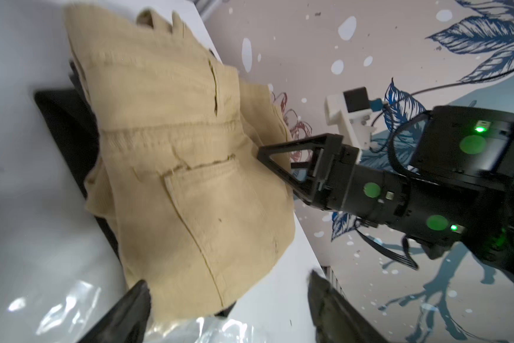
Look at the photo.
The left-right offset of the tan cloth trousers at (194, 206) with respect to the end effector is 25 mm left.
From the lens, the tan cloth trousers are about 142 mm away.
